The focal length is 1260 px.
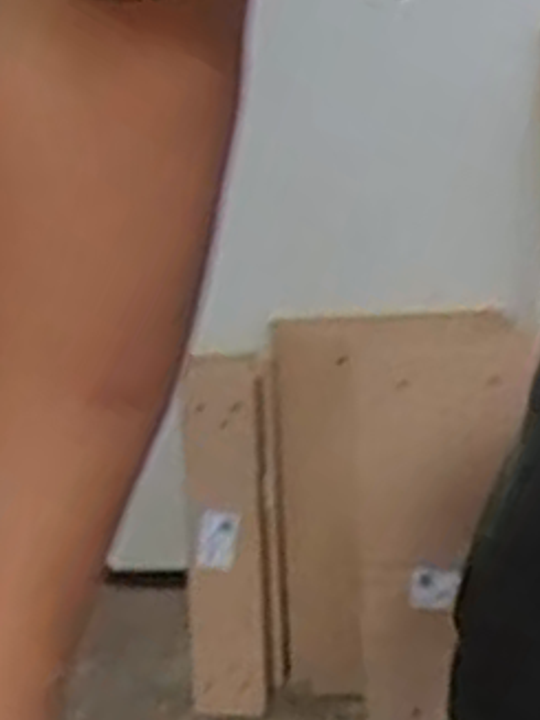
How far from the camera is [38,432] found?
1.314 feet

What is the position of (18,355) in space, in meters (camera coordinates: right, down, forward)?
(-0.080, -0.001, 0.396)

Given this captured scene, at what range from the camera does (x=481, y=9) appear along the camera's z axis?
1336 millimetres

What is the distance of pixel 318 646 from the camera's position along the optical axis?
1.45 metres

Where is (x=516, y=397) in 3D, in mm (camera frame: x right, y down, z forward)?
(272, 41, 1405)

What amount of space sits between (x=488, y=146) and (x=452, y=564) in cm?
45.6

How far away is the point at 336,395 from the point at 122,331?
96.6cm

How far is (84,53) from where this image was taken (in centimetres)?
38.0

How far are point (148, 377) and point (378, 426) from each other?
969 millimetres

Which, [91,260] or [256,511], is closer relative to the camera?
[91,260]

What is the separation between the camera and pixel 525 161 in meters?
1.40

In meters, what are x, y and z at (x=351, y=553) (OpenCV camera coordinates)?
(0.091, 0.218, 1.428)

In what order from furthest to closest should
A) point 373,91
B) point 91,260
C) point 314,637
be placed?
point 314,637 → point 373,91 → point 91,260

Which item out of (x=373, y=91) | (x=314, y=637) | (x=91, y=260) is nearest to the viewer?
(x=91, y=260)

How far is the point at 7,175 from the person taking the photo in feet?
1.24

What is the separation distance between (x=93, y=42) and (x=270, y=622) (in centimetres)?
113.9

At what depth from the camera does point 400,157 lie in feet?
4.42

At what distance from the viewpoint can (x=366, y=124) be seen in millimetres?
1323

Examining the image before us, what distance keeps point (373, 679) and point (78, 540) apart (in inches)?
39.59

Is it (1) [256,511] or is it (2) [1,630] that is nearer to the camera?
(2) [1,630]

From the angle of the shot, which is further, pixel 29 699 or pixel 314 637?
pixel 314 637

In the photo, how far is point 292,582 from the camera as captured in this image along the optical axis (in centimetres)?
143.8

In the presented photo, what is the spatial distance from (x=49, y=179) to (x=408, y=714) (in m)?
1.11
